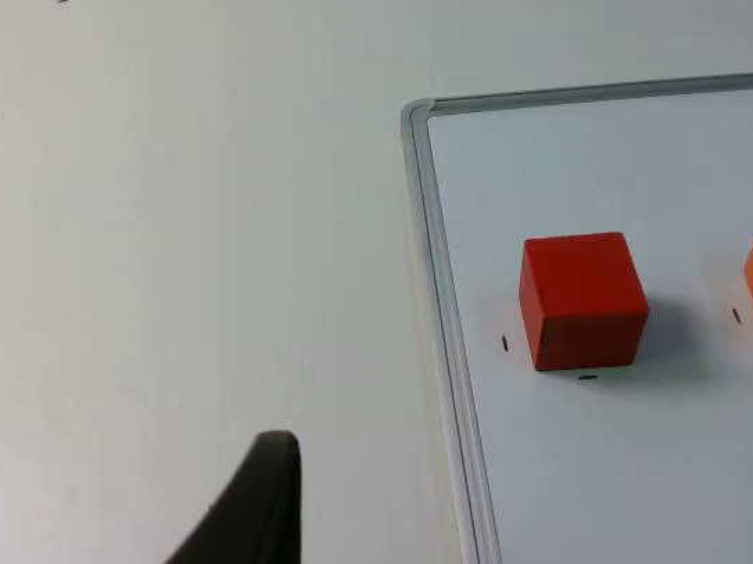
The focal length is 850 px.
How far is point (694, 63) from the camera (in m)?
0.614
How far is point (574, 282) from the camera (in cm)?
41.7
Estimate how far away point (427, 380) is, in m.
0.451
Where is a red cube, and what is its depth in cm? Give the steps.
Location: (581, 300)
Edges: (578, 234), (589, 368)
Apparent size = sqrt((589 - 578)^2 + (368 - 234)^2) = 134 px
True size ≈ 6.9 cm
Distance = focal length * true size / apparent size = 850 * 6.9 / 134 = 43.8 cm
